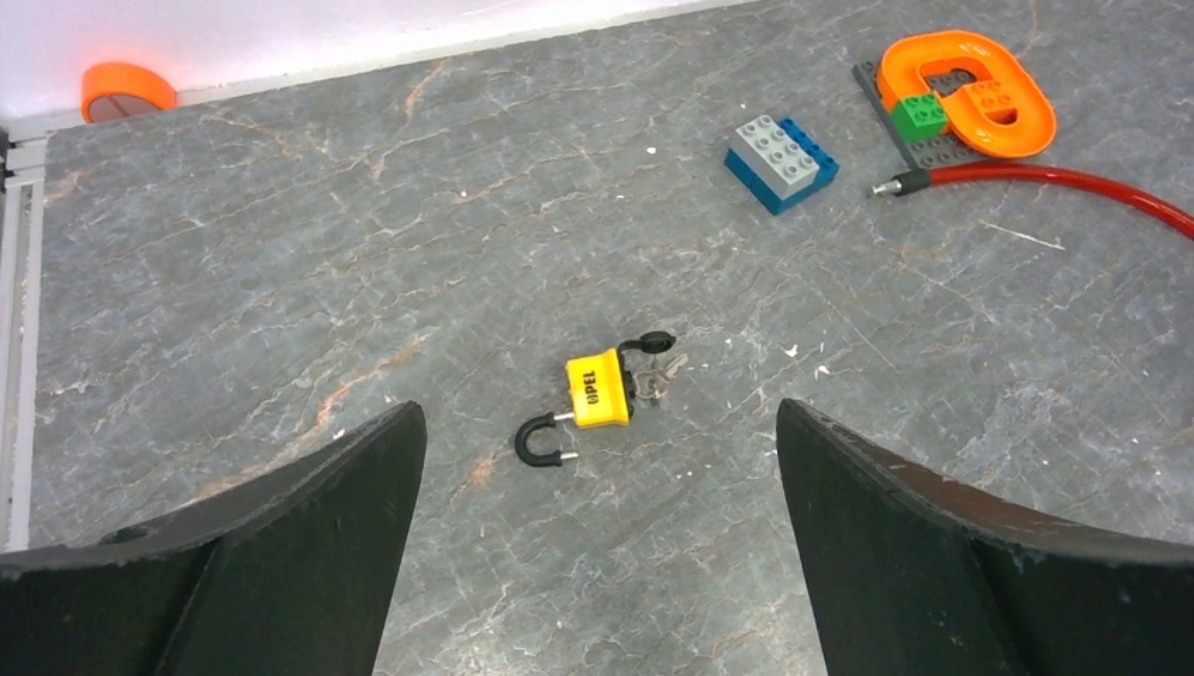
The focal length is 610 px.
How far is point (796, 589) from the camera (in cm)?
37.2
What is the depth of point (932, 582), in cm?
7.9
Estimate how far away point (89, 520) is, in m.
0.367
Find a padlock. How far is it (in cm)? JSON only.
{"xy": [599, 376], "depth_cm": 39.2}
